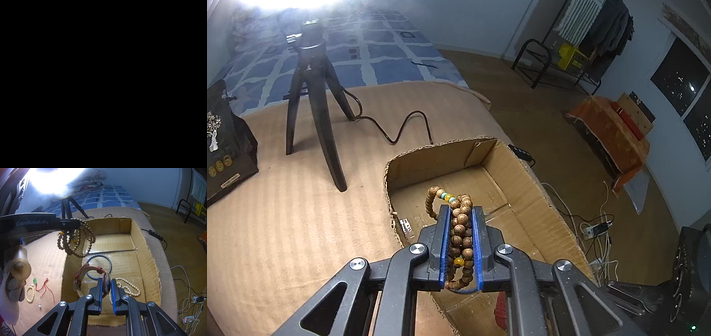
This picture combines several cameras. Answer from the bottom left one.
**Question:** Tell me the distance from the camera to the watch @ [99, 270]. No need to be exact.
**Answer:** 0.13 m.

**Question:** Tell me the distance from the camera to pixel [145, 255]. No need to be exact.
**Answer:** 0.18 m.

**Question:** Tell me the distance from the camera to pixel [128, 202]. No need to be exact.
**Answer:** 0.51 m.

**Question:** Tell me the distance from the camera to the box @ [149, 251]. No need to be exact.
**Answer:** 0.16 m.

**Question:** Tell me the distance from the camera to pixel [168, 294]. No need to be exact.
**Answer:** 0.15 m.

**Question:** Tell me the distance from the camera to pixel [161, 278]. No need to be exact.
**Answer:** 0.19 m.

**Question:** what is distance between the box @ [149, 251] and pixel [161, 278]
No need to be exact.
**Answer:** 0.10 m.

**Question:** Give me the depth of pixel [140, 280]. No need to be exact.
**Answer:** 0.18 m.

